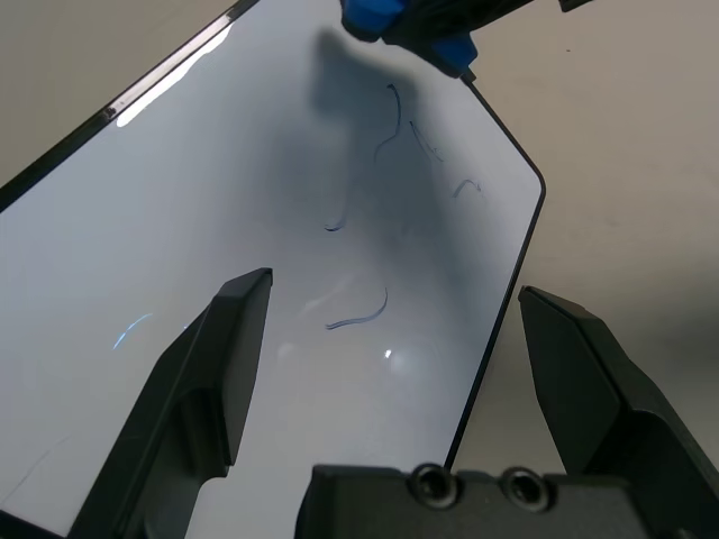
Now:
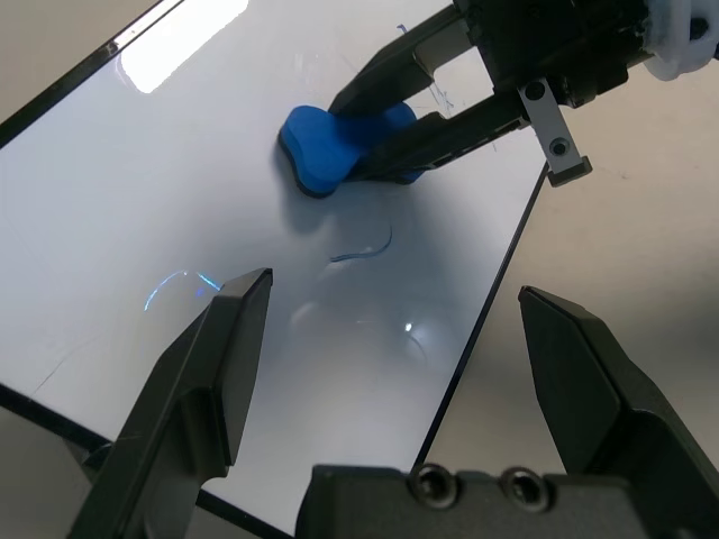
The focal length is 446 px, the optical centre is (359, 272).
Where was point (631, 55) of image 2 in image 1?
moved
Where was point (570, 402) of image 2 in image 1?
on the gripper
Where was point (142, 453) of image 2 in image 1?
on the gripper
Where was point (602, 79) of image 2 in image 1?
moved
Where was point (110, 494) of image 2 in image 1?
on the gripper
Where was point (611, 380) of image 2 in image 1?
on the gripper
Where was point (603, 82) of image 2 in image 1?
moved
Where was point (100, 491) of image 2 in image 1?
on the gripper
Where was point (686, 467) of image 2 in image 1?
on the gripper
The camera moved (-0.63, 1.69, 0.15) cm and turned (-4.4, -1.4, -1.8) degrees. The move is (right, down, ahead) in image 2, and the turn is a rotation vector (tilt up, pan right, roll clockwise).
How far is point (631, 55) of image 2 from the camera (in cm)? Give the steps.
In image 1: it moved, so can't triangulate
Depth by eye ≈ 14.0 cm
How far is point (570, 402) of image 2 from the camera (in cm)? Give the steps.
In image 1: it moves with the camera, so can't triangulate
Depth by eye ≈ 9.6 cm
